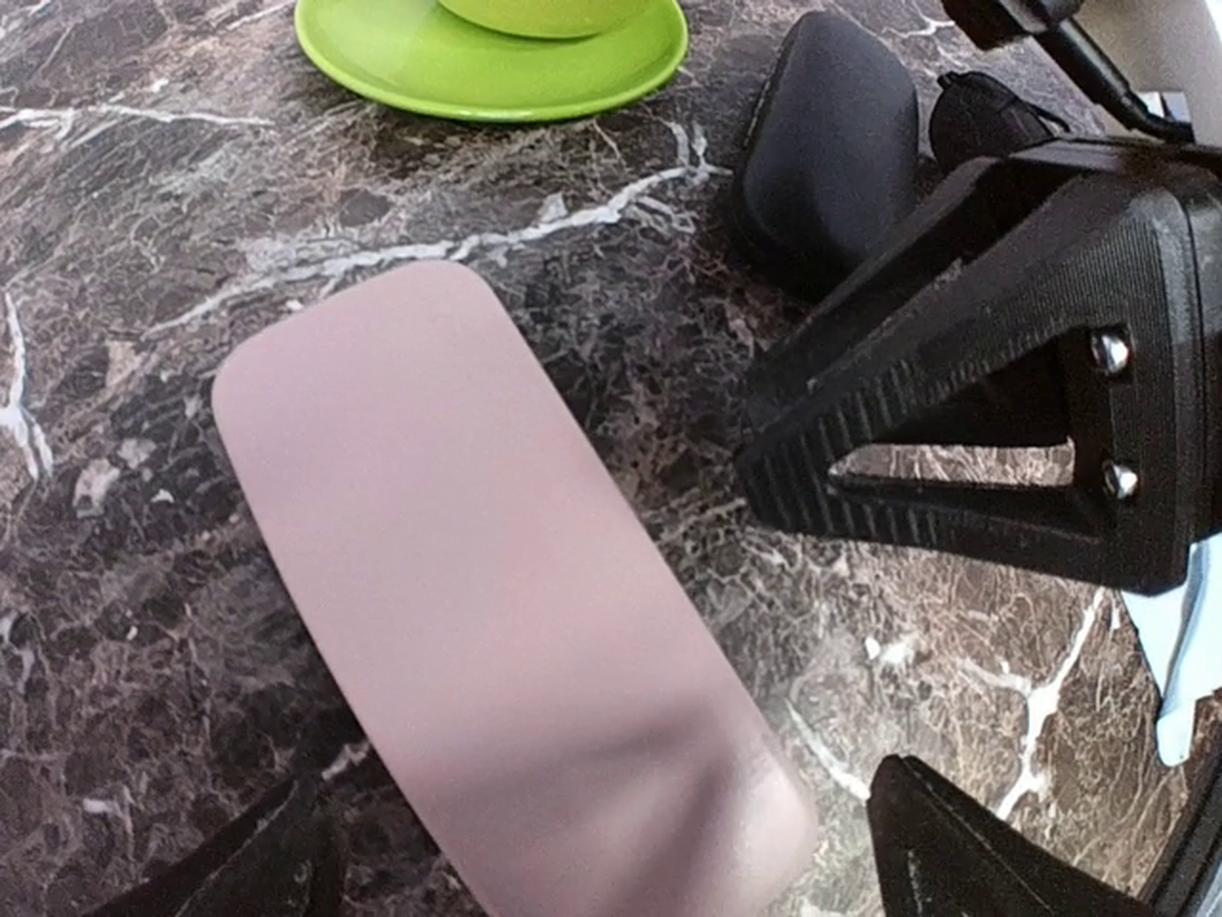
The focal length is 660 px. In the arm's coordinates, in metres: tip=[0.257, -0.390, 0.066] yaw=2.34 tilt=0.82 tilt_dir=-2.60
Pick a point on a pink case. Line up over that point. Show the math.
Pink case: pixel (548, 702)
Going straight down, the gripper lands at: (583, 791)
Error right in the picture ≈ -0.007 m
Error up in the picture ≈ 0.018 m
Picture right, in the arm's axes = (cos(yaw), sin(yaw)) = (cos(2.34), sin(2.34)) = (-0.696, 0.718)
Picture up, in the arm's axes = (-sin(yaw), cos(yaw)) = (-0.718, -0.696)
Move = error right × picture right + error up × picture up = -0.007 × (-0.696, 0.718) + 0.018 × (-0.718, -0.696) = (-0.008, -0.018) m
Goal = tip + move = (0.257, -0.390) + (-0.008, -0.018) = (0.249, -0.408) m
Length of the move = √((-0.008)² + (-0.018)²) = 0.01970 m
Lined up before moving (within 0.02 m)? 0.01970 < 0.02, so yes
